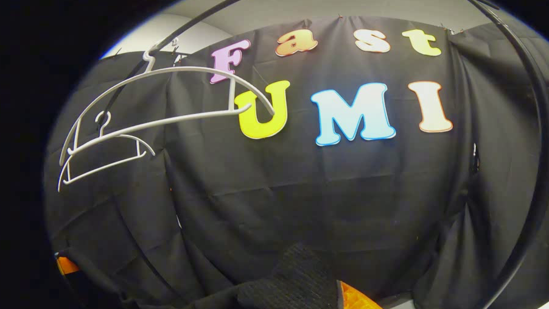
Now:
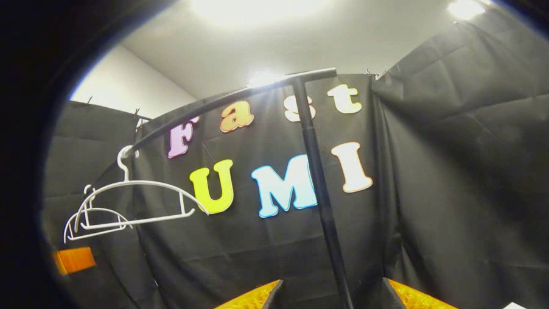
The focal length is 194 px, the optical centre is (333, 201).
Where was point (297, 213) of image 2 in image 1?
[363, 145]
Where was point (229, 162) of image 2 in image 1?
[286, 83]
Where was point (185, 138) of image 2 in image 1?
[233, 63]
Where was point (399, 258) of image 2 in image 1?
[459, 218]
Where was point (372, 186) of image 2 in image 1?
[451, 130]
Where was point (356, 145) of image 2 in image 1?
[436, 85]
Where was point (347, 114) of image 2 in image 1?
[426, 55]
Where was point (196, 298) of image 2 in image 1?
[224, 241]
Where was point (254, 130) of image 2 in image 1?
[318, 55]
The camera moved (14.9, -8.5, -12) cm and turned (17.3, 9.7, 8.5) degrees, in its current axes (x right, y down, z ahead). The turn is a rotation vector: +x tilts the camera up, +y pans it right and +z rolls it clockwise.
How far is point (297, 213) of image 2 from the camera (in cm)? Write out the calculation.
Match in image 1: (363, 145)
Lens distortion: too large to triangulate
Depth ≈ 97.5 cm
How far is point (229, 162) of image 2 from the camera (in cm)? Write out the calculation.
Match in image 1: (286, 83)
Lens distortion: too large to triangulate
Depth ≈ 97.5 cm
